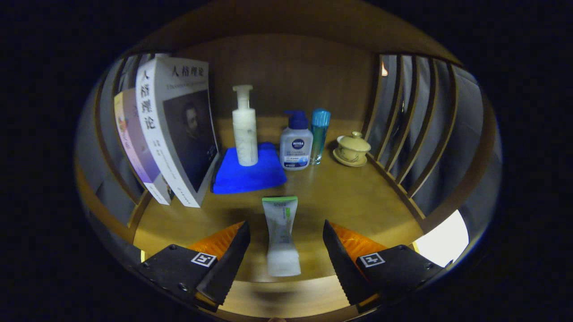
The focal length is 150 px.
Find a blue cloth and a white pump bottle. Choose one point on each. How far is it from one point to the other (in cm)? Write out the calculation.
Blue cloth: pixel (237, 179), depth: about 24.6 cm
White pump bottle: pixel (243, 114), depth: about 22.7 cm
Gap across the image: about 12.8 cm
Depth gap = 24.6 - 22.7 = 1.9 cm
Straight-line distance = sqrt(gap across the image^2 + depth gap^2) = sqrt(12.8^2 + 1.9^2) = 12.9 cm
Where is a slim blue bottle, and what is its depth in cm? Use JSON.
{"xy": [321, 114], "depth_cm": 25.6}
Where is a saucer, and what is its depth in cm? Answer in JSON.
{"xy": [363, 160], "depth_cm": 33.3}
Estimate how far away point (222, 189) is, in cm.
23.6
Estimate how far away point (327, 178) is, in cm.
29.8
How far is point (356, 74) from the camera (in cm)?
28.0
